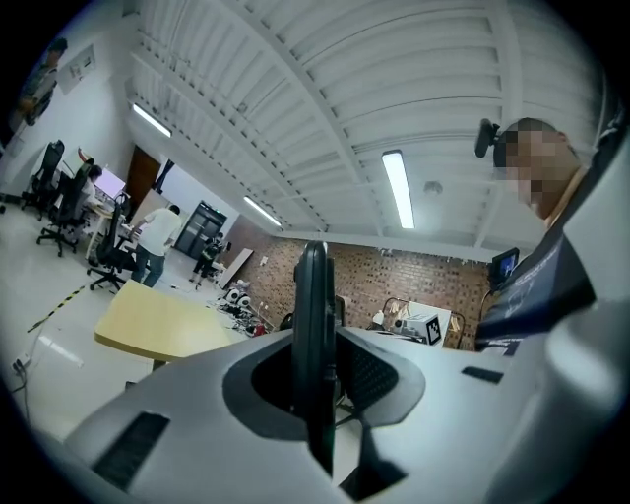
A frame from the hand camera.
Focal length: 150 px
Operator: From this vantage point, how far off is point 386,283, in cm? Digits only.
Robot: 237.1
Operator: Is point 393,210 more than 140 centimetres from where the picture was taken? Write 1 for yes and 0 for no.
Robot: 1
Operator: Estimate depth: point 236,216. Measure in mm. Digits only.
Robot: 8231
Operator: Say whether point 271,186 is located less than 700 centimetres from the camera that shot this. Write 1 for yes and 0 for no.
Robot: 1
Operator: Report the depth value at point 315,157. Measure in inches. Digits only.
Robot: 78.8
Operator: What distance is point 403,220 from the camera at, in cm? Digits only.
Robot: 185.1
